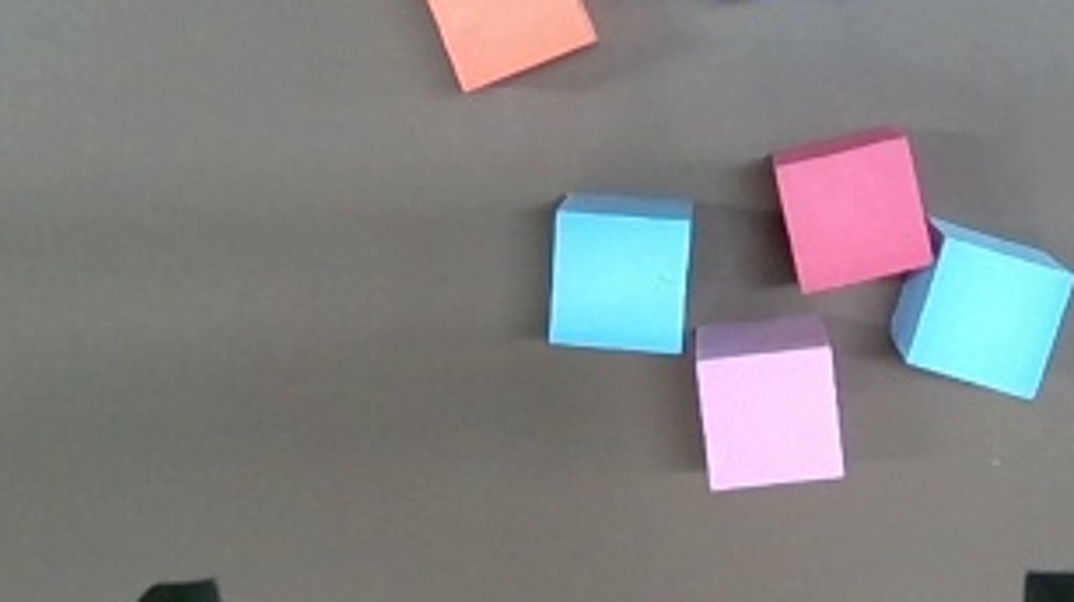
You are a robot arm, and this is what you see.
Suppose a detector swapped the horizontal pixel positions of the red block at (x=851, y=190) and the orange block at (x=509, y=12), with x growing rightward. Would the x-value it gives the red block at (x=851, y=190) be too small or too large? too small
Suppose the image is a map with north at the top. Is the red block at (x=851, y=190) north of the light blue block at (x=981, y=309)? yes
If this photo were printed on thin paper and viewed through the back against a light, would the orange block at (x=509, y=12) appear to the left or right of the red block at (x=851, y=190)? right
